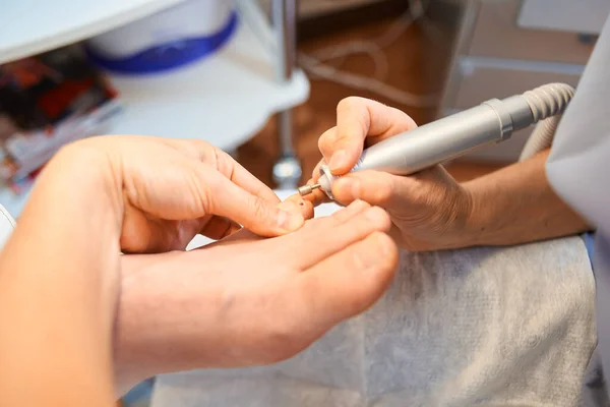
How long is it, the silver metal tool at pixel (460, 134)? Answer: Roughly 0.185 metres at its longest.
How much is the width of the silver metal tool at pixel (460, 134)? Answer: Best guess: 0.025 metres.
